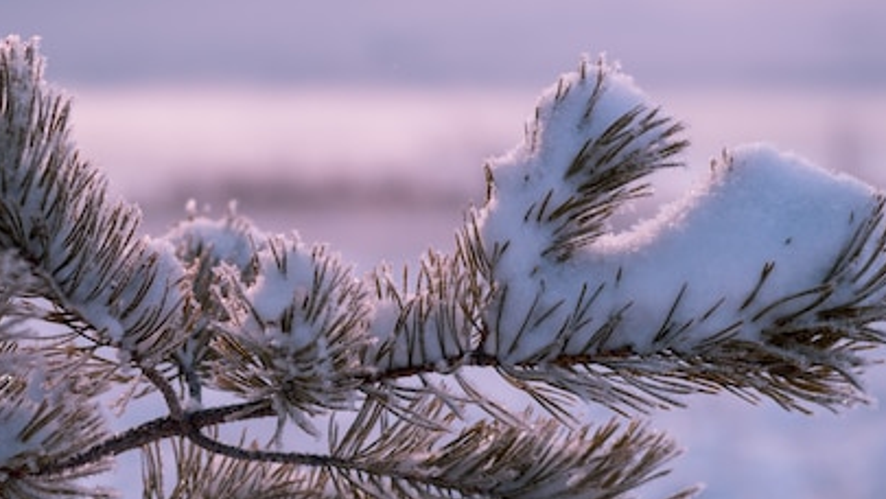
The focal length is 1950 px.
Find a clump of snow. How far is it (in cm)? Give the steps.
Pixel: (666, 257)
Opposite edges: (478, 226), (858, 235)
Apparent size = √((858 − 478)² + (235 − 226)²) = 380 px
True size ≈ 15.0 cm
Depth = focal length × true size ÷ apparent size = 1950 × 15.0 ÷ 380 = 77.0 cm
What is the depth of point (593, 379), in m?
0.77
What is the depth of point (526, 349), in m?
0.77
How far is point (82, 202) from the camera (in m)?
0.76
